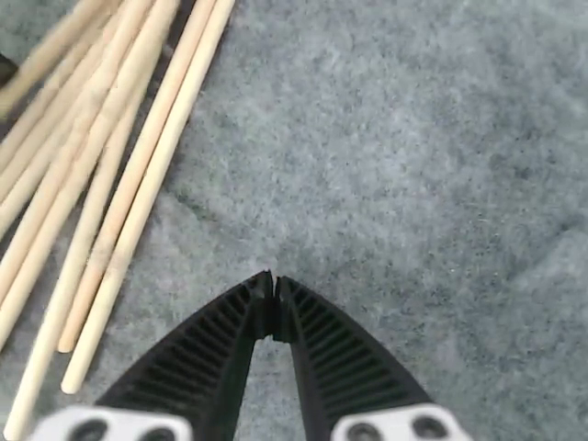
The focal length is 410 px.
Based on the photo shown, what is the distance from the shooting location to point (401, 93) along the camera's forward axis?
14.9 centimetres

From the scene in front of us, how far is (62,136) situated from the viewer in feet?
0.45

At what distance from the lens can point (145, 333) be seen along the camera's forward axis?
138 mm

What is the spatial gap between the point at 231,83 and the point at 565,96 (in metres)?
0.12

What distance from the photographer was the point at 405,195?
0.15 m

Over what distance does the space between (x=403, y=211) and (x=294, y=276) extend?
0.04 metres

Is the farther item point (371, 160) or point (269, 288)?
point (371, 160)

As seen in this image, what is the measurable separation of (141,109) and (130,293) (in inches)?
2.47

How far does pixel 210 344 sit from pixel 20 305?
0.08m

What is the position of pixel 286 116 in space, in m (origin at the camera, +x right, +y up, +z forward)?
(-0.006, 0.037, 0.146)

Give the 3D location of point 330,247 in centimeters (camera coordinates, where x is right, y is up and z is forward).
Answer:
(0.9, -0.9, 14.3)

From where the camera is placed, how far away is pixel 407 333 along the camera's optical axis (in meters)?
0.14

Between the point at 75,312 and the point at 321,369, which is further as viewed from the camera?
the point at 75,312

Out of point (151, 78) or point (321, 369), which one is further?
point (151, 78)

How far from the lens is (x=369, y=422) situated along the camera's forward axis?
7.3 cm

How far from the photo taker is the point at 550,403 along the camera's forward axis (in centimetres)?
14.0

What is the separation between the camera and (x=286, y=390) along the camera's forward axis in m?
0.14

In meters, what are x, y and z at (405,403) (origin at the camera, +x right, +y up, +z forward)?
(0.020, -0.035, 0.079)

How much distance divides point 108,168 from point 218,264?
48 mm

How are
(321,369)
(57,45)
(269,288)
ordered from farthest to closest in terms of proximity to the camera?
(57,45) → (269,288) → (321,369)

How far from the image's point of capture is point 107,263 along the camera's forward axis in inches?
5.39

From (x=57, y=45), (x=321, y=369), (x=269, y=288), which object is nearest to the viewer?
(x=321, y=369)

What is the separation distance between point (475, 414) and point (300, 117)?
0.12 metres
